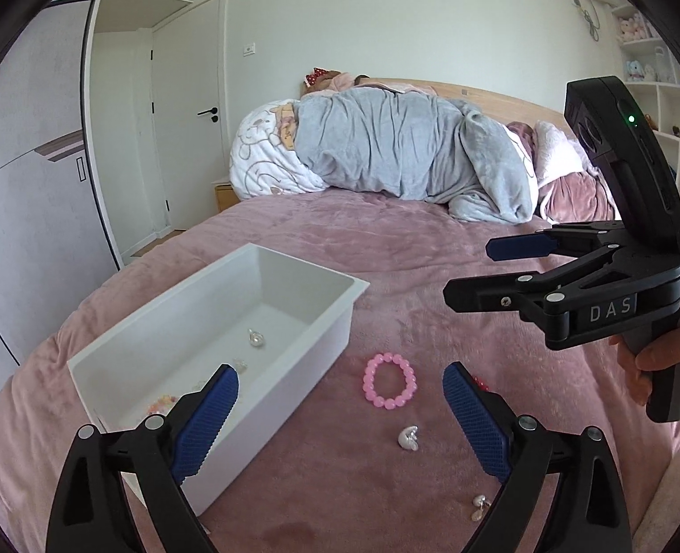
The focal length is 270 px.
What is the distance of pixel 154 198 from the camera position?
1.99m

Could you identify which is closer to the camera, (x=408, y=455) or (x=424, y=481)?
(x=424, y=481)

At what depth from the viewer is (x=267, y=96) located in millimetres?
1400

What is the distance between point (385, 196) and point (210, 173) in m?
1.53

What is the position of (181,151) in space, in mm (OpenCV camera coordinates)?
(-1273, -1027, 1775)

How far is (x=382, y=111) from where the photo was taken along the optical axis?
0.82 meters

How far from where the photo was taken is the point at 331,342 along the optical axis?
0.919 ft

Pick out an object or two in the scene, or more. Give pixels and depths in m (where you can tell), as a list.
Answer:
- white box [126,341]: 0.214 m
- door [184,119]: 1.607 m
- pink bead bracelet [390,382]

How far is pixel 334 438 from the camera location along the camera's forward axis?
23.0cm

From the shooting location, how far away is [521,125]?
2.628 feet

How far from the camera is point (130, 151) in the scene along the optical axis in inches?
62.72

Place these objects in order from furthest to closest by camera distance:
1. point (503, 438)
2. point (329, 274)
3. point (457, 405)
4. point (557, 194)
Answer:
1. point (557, 194)
2. point (329, 274)
3. point (457, 405)
4. point (503, 438)

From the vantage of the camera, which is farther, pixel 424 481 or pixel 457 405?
pixel 424 481

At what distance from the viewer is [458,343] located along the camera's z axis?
33.2cm

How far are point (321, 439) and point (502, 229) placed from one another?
69.4cm

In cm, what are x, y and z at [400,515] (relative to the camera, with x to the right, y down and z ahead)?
(5.1, 19.7, 15.8)

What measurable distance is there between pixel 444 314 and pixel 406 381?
140 mm

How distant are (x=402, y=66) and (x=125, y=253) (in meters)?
2.43
